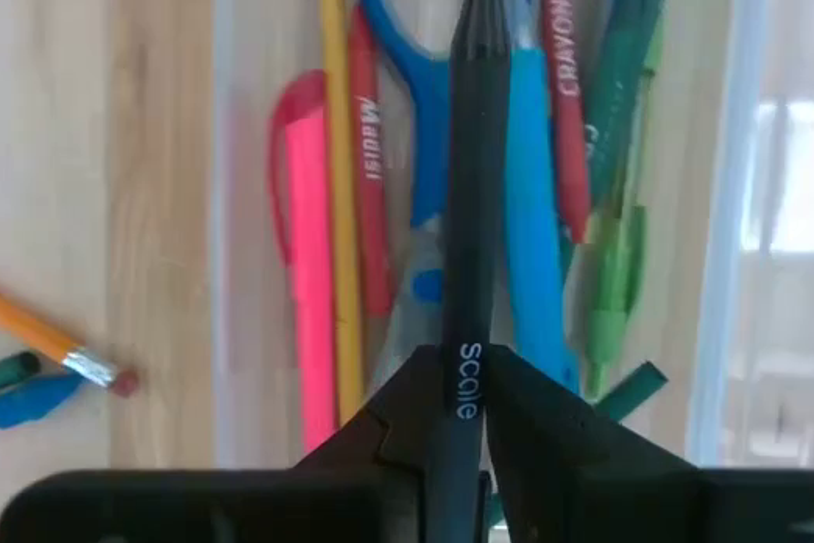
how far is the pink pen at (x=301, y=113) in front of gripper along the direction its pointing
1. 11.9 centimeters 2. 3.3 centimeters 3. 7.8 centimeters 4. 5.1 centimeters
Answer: 4. 5.1 centimeters
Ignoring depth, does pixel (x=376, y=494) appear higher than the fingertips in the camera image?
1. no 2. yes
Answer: 1. no
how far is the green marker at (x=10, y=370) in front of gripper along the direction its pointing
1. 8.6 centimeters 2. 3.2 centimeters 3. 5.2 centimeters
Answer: 2. 3.2 centimeters
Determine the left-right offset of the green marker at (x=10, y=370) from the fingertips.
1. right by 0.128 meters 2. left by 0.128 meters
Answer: 2. left by 0.128 meters
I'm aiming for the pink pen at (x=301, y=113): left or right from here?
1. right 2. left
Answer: 2. left
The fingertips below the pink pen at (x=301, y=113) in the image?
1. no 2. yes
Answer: 2. yes
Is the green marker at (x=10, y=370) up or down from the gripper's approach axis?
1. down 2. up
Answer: 1. down
